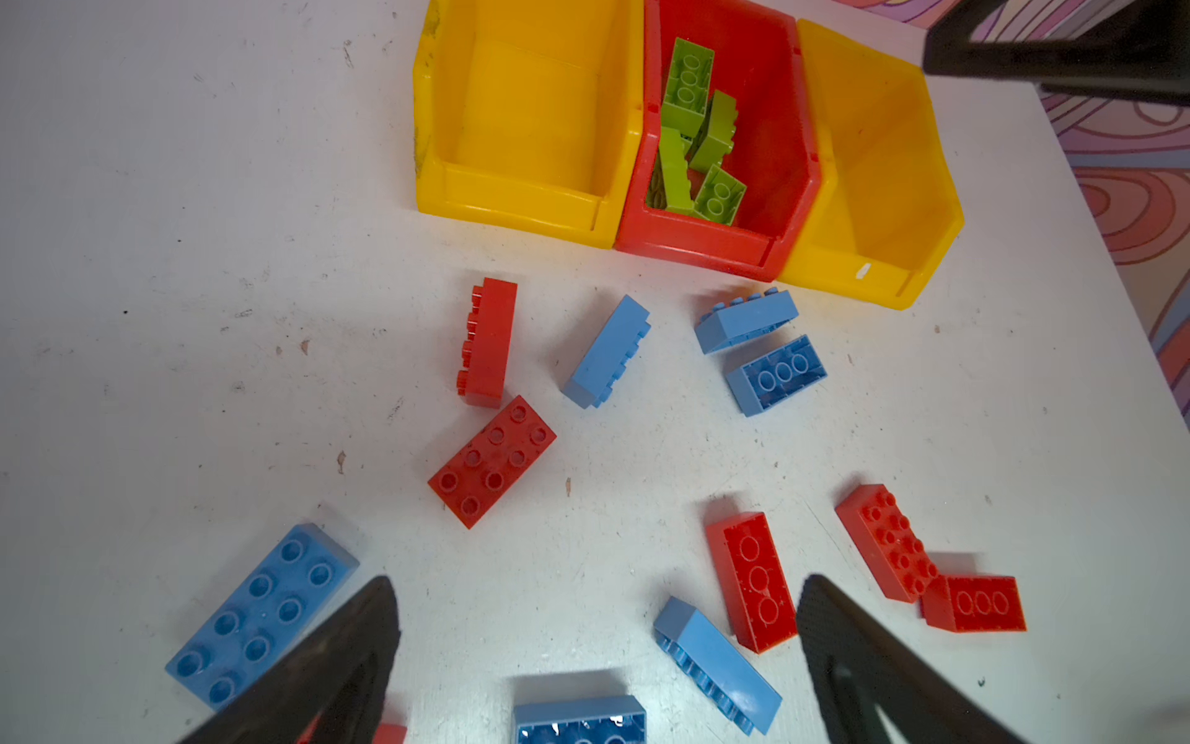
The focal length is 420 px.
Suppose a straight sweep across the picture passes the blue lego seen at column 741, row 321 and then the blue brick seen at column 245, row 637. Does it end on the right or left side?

left

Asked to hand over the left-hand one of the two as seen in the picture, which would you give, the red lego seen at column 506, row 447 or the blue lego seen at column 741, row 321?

the red lego

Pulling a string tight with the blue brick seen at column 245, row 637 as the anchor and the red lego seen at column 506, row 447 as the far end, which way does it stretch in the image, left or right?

right

